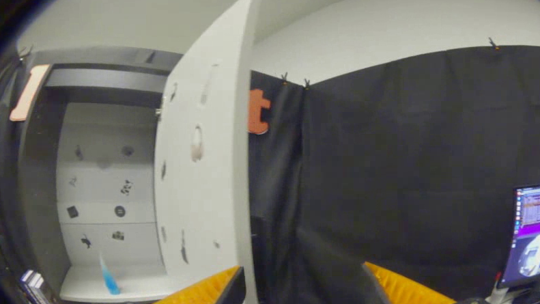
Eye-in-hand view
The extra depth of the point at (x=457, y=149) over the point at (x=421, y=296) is 56.0 cm.
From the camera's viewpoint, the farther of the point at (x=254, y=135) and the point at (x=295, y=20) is the point at (x=295, y=20).
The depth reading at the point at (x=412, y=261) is 68.0 cm.
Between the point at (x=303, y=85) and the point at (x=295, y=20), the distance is 106.8 cm.
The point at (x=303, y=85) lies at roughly 152.3 cm from the camera.
